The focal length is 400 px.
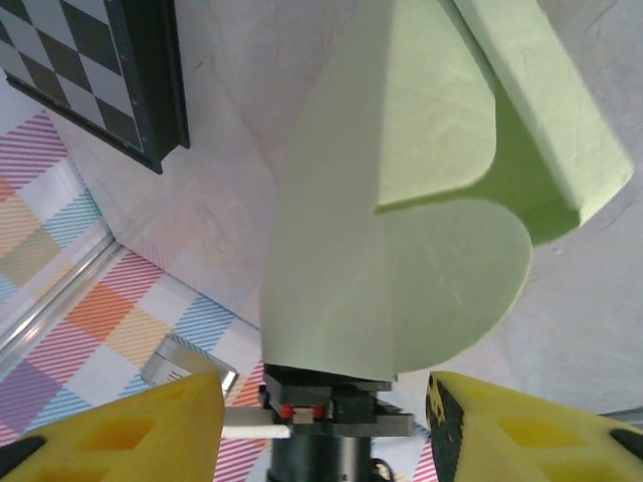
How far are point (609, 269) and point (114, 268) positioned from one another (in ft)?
2.64

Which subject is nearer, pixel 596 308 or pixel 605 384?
pixel 596 308

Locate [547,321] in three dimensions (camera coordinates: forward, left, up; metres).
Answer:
(0.315, -0.185, -0.064)

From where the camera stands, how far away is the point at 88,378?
68.8 cm

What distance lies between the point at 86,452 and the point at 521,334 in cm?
36.0

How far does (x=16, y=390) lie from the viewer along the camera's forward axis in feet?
2.16

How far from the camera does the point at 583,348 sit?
31.7cm

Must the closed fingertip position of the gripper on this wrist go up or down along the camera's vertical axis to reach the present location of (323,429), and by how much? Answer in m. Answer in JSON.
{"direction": "down", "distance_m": 0.052}

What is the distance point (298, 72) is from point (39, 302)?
699 millimetres

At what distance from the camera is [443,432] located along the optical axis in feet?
0.26

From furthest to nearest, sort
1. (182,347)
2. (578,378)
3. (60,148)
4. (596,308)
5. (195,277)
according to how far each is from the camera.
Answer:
1. (195,277)
2. (60,148)
3. (578,378)
4. (596,308)
5. (182,347)

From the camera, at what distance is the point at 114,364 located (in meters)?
0.71

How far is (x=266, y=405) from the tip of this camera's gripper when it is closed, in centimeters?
15.6

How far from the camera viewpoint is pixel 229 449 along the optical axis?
0.68m

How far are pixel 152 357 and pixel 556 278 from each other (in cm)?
26.4

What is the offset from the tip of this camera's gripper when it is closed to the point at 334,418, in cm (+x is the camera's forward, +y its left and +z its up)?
(9.2, -0.7, -4.8)

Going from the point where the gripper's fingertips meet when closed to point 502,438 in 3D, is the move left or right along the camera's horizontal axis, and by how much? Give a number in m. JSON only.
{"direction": "right", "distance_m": 0.029}

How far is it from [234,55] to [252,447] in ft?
2.10

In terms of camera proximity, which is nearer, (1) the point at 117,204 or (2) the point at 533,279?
(2) the point at 533,279

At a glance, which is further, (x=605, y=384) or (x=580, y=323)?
(x=605, y=384)

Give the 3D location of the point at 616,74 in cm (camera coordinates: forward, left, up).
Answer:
(17.1, -13.1, 7.3)

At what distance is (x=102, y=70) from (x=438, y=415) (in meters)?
0.32

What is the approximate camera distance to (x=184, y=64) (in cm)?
30.2

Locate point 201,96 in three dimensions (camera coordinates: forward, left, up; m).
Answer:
(0.320, 0.094, 0.119)

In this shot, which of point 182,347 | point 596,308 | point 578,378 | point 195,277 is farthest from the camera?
point 195,277

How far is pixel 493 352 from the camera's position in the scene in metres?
0.39

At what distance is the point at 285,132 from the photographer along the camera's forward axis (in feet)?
0.99
